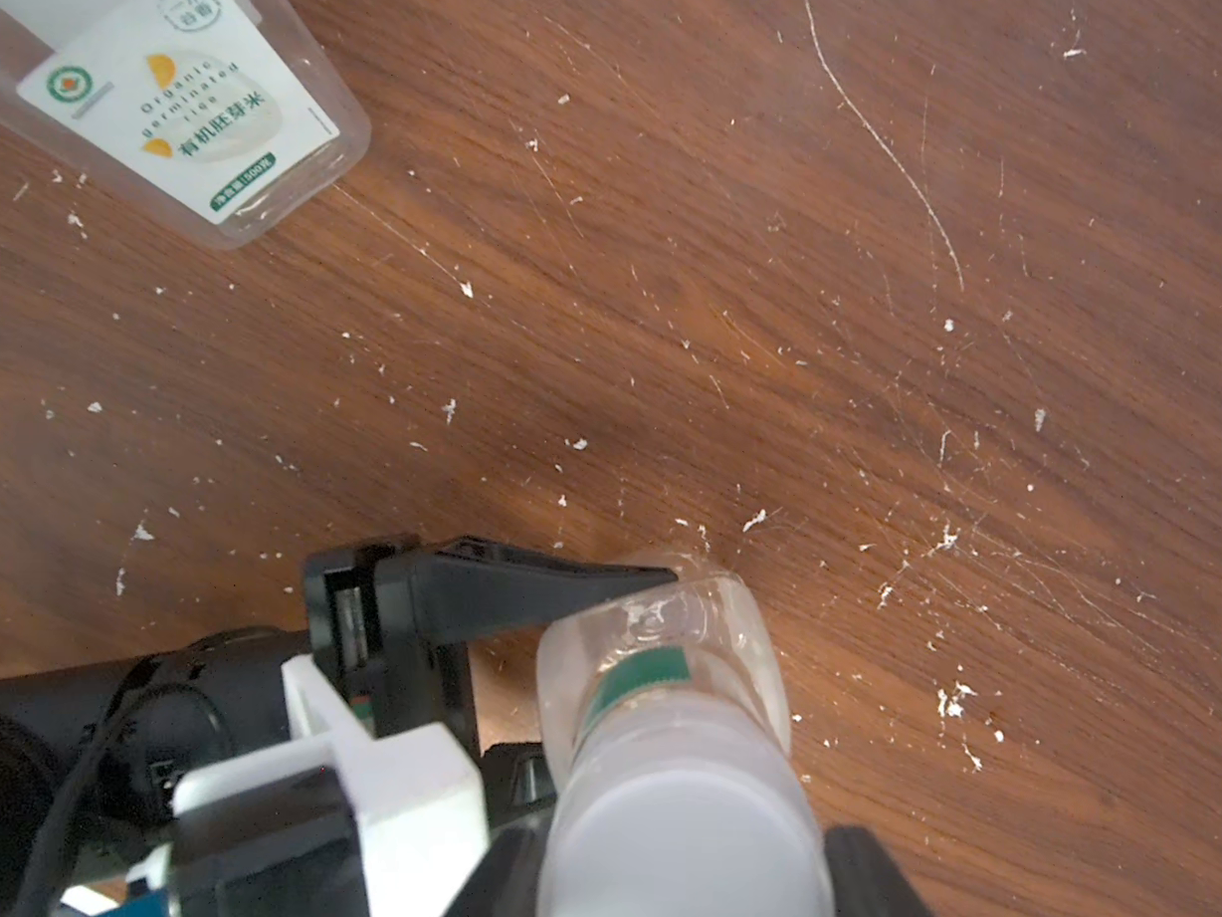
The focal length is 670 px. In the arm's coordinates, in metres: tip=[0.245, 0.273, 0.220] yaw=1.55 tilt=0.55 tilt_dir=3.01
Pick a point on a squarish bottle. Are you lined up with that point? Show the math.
Squarish bottle: at (685, 899)
Spot straight below the gripper: (659, 865)
Offset right in the picture ~ 0.002 m
Offset up in the picture ~ 0.002 m
Picture right, in the arm's axes = (cos(yaw), sin(yaw)) = (cos(1.55), sin(1.55)) = (0.021, 1.000)
Picture up, in the arm's axes = (-sin(yaw), cos(yaw)) = (-1.000, 0.021)
Move = offset right * picture right + offset up * picture up = 0.002 * (0.021, 1.000) + 0.002 * (-1.000, 0.021) = (-0.002, 0.002) m
Target = tip + move = (0.245, 0.273) + (-0.002, 0.002) = (0.243, 0.275) m
Distance to move = sqrt((-0.002)**2 + 0.002**2) = 0.003 m
Lined up (within 0.02 m)? 0.003 < 0.02, so yes
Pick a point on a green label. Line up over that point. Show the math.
Green label: at (267, 161)
Spot straight below the gripper: (659, 865)
Offset right in the picture ~ -0.140 m
Offset up in the picture ~ 0.174 m
Picture right, in the arm's axes = (cos(yaw), sin(yaw)) = (cos(1.55), sin(1.55)) = (0.021, 1.000)
Picture up, in the arm's axes = (-sin(yaw), cos(yaw)) = (-1.000, 0.021)
Move = offset right * picture right + offset up * picture up = -0.140 * (0.021, 1.000) + 0.174 * (-1.000, 0.021) = (-0.177, -0.136) m
Target = tip + move = (0.245, 0.273) + (-0.177, -0.136) = (0.068, 0.137) m
Distance to move = sqrt((-0.177)**2 + (-0.136)**2) = 0.223 m
Lined up before the move (within 0.02 m)? 0.223 >= 0.02, so no
